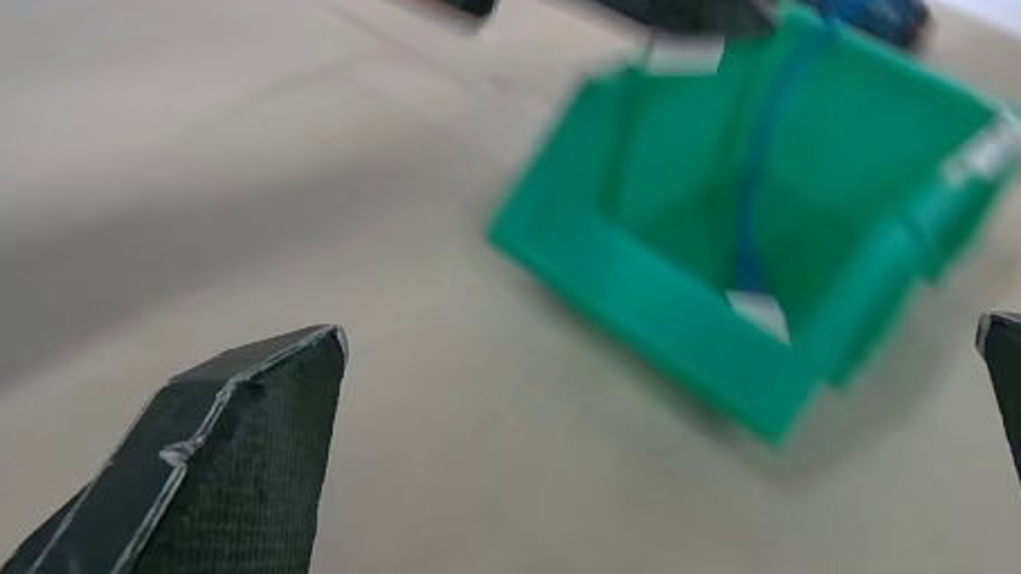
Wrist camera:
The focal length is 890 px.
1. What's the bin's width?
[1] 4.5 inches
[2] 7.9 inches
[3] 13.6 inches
[1] 4.5 inches
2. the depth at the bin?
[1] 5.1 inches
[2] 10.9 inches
[2] 10.9 inches
